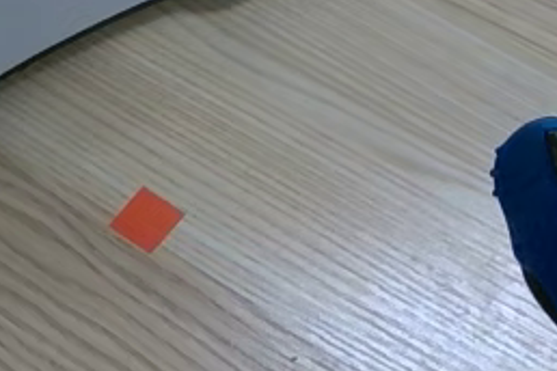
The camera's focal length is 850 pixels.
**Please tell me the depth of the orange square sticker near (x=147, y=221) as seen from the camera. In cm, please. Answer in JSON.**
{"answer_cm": 30.0}

